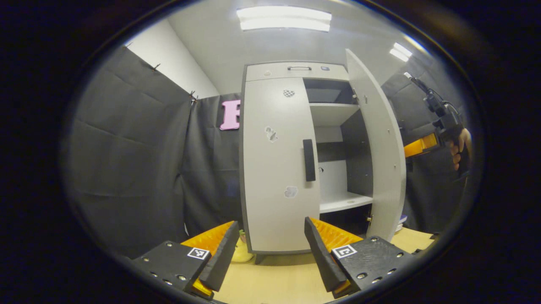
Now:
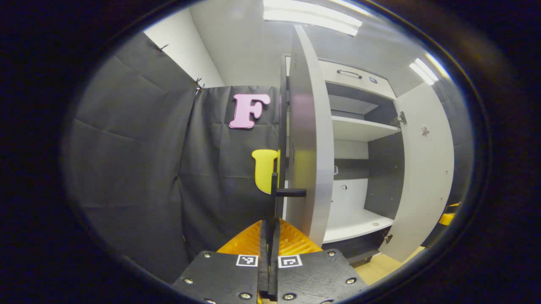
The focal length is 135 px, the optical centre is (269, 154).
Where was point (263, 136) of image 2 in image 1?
hidden
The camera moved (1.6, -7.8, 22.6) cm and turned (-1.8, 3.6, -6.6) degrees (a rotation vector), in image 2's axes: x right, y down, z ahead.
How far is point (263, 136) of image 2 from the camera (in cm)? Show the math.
Match in image 1: hidden, so can't triangulate
Estimated depth ≈ 88.5 cm
